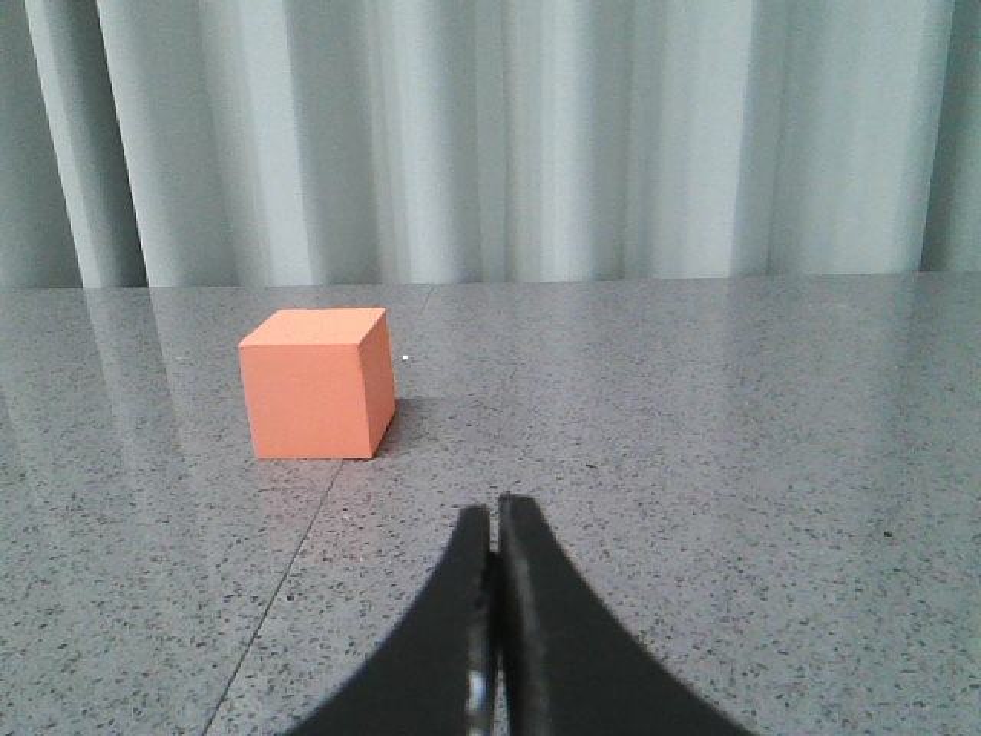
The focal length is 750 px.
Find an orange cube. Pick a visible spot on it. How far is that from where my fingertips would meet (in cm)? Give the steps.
Where the fingertips would meet: pixel (505, 557), depth: about 11.7 cm
Orange cube: pixel (314, 382), depth: about 37.0 cm
Ahead = object depth - fingertip depth = 37.0 - 11.7 = 25.3 cm
Right of the fingertips: about -8.7 cm
Down from the fingertips: about -1.6 cm
Total distance = sqrt(ahead^2 + right^2 + down^2) = sqrt(25.3^2 + (-8.7)^2 + (-1.6)^2) = 26.8 cm
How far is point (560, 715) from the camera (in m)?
0.063
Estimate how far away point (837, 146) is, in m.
0.664
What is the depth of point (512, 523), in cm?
10.3
